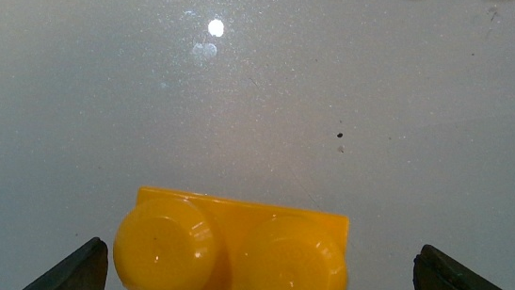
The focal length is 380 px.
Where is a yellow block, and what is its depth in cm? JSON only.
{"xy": [231, 259], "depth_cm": 10.0}
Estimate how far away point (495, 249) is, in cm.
13.4
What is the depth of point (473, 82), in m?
0.142
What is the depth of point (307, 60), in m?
0.151
